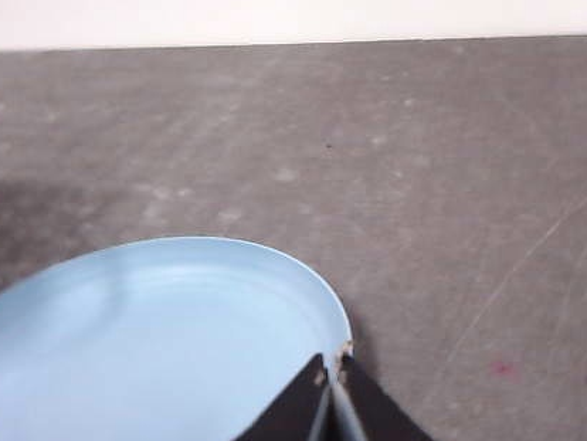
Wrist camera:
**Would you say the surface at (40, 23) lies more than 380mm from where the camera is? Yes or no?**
Yes.

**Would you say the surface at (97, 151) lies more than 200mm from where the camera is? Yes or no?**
Yes.

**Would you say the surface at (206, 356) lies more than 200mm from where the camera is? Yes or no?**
Yes.

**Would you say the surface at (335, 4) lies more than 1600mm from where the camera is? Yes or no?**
No.

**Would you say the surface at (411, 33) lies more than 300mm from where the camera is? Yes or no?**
Yes.

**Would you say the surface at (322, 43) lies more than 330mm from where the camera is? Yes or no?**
Yes.

